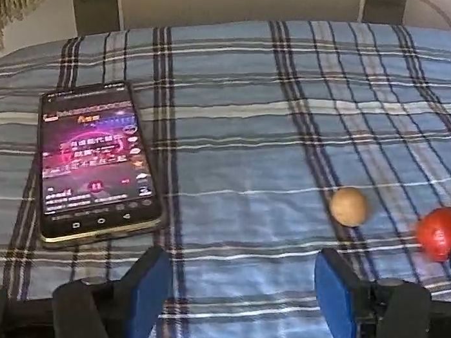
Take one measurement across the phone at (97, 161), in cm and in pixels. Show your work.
True size ≈ 7.4 cm
Endpoints: (40, 171), (149, 153)
Apparent size = sqrt((149 - 40)^2 + (171 - 153)^2) = 110 px
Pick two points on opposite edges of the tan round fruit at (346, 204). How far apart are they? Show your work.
True size ≈ 2.4 cm
Endpoints: (337, 191), (361, 223)
Apparent size = sqrt((361 - 337)^2 + (223 - 191)^2) = 40 px
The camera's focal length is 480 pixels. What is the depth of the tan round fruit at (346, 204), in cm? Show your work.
Distance from the camera = focal length * true size / apparent size = 480 * 2.4 / 40 = 28.8 cm
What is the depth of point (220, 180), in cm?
31.3
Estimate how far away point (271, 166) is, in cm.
32.5
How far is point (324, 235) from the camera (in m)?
0.278
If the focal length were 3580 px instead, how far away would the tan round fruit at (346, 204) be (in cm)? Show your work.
Distance from the camera = focal length * true size / apparent size = 3580 * 2.4 / 40 = 214.8 cm
